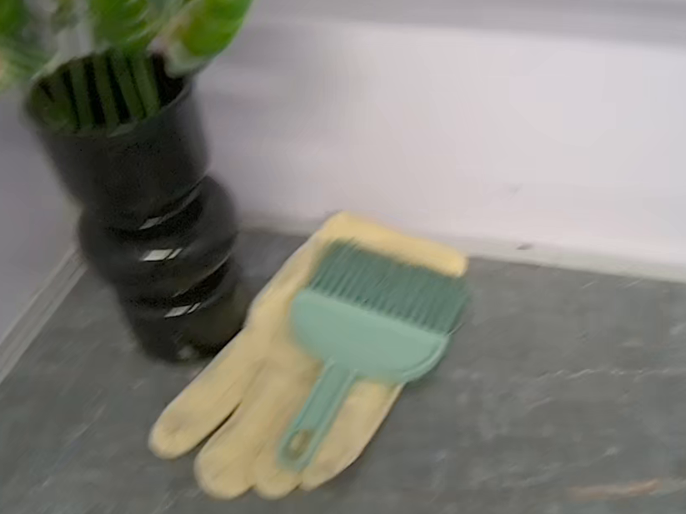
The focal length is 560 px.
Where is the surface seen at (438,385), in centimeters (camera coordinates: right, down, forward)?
(6.8, 8.5, 38.7)

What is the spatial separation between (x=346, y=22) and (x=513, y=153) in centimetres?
16.2

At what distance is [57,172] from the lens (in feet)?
1.083

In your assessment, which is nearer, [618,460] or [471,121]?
[618,460]

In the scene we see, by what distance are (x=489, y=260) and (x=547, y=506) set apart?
0.671ft

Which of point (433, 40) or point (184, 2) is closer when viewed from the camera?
point (184, 2)

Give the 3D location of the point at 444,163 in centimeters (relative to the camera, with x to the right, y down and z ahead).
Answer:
(8.7, -7.2, 47.4)

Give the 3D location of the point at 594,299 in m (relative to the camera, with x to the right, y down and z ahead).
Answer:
(0.202, 0.032, 0.434)

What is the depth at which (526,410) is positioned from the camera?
1.206ft

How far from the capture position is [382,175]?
49.4 cm

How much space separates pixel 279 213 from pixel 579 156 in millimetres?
266

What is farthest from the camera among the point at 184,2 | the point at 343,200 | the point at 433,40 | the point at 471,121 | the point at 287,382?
the point at 343,200

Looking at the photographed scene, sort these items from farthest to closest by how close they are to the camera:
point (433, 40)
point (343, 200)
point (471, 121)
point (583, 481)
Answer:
point (343, 200) > point (471, 121) > point (433, 40) > point (583, 481)

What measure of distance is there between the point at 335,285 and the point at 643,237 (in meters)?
0.270

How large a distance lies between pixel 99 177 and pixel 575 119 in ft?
1.099

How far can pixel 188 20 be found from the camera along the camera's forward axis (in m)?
0.259

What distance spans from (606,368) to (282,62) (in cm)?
32.6

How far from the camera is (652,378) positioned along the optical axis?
379 mm

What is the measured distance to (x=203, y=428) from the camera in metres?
0.367

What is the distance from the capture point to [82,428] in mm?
384

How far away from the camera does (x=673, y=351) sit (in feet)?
1.289

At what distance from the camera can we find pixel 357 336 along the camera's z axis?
0.402m

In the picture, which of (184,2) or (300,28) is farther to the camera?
(300,28)
